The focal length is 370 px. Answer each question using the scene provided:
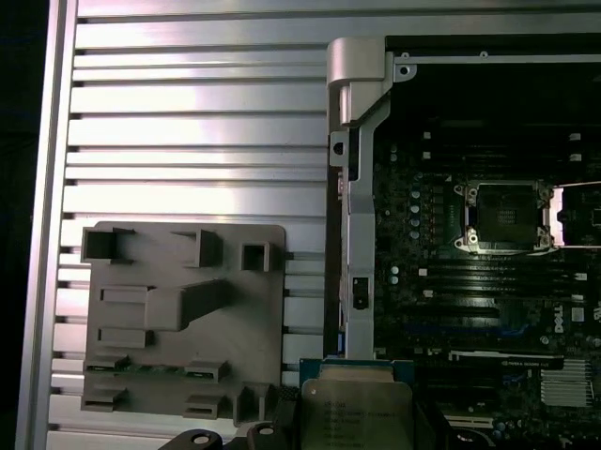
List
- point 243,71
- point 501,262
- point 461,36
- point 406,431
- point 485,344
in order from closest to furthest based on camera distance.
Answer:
point 406,431 → point 461,36 → point 485,344 → point 501,262 → point 243,71

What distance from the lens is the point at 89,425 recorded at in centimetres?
41.1

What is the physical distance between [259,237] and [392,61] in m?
0.22

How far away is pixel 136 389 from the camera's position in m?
0.40

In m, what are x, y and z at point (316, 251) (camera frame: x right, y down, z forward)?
(0.018, 0.023, 0.397)

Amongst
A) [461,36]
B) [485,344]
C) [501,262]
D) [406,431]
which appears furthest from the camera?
[501,262]

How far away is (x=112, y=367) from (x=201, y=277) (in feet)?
0.42

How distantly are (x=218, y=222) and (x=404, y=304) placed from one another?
8.42 inches

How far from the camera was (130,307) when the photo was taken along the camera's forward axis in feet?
1.31

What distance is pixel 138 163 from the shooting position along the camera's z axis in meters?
0.42

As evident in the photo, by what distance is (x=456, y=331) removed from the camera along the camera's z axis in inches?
14.11

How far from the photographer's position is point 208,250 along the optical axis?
383mm

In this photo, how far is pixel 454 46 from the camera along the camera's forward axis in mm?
234

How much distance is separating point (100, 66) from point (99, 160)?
11.5cm

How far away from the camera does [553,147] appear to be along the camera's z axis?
1.184 feet

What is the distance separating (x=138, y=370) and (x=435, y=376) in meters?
0.30

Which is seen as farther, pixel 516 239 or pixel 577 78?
pixel 516 239

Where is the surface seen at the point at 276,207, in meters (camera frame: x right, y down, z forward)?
(-0.025, -0.025, 0.405)

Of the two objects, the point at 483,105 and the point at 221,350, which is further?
the point at 221,350

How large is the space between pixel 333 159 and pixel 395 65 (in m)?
0.07

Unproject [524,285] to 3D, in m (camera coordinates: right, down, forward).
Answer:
(0.218, 0.053, 0.358)

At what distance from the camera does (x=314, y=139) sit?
405 mm

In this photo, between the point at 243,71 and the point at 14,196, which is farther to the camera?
the point at 14,196
